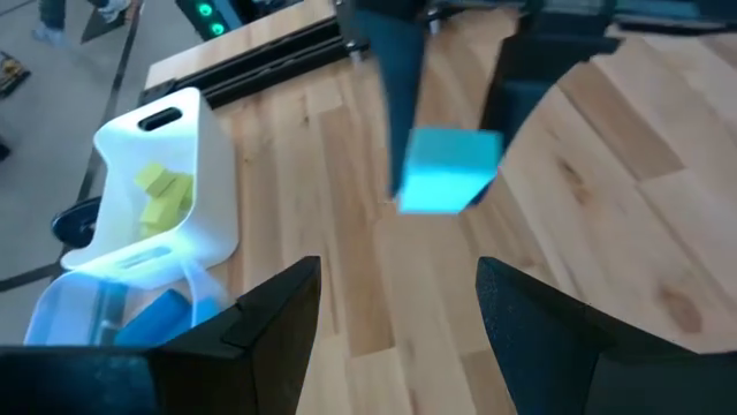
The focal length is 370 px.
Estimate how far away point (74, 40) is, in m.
3.04
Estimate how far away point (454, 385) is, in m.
0.26
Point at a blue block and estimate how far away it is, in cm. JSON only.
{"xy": [454, 156], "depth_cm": 14.1}
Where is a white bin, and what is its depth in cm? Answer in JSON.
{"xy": [169, 134], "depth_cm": 44.8}
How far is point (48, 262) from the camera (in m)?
1.75
